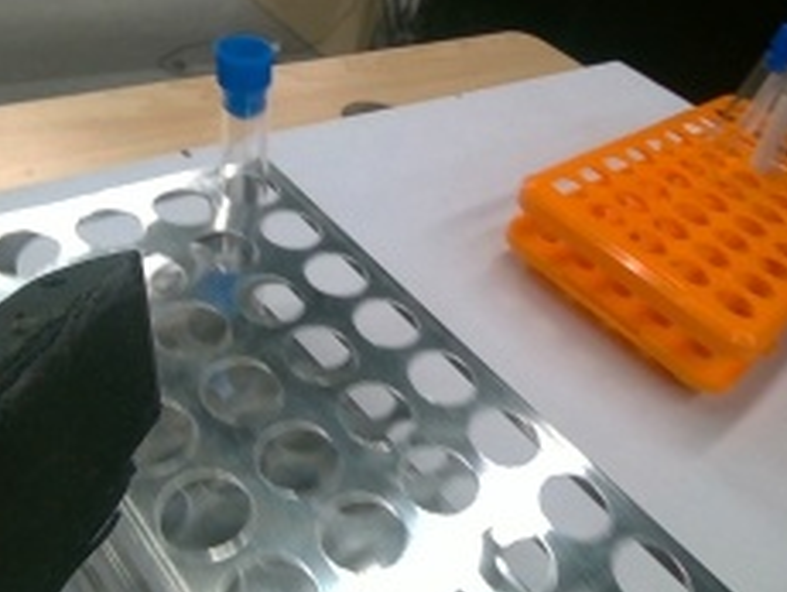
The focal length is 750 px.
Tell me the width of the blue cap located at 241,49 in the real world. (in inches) Maybe 0.6 in.
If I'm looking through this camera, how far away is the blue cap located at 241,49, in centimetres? Its depth is about 20.9 cm.
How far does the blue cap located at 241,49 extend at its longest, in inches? It's about 0.9 in long.
